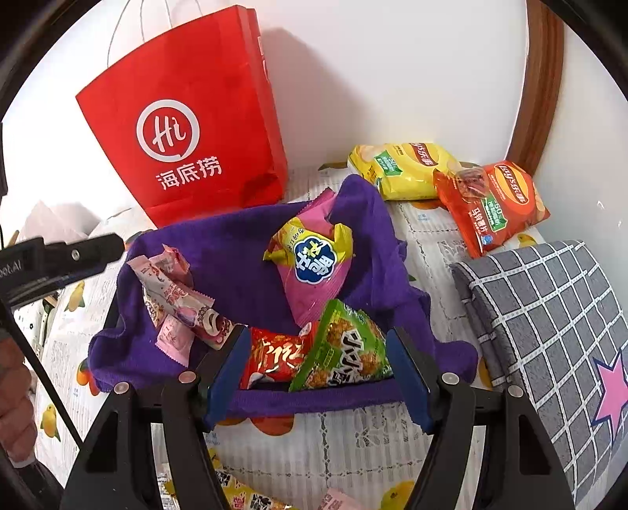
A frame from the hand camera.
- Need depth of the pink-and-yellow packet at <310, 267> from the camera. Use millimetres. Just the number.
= 195
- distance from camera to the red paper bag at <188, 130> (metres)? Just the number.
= 0.207
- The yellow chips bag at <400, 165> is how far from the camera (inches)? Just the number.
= 11.1
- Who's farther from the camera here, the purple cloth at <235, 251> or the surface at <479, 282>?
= purple cloth at <235, 251>
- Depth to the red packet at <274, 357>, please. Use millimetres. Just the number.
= 174
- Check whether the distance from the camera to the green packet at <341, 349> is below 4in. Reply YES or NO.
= NO
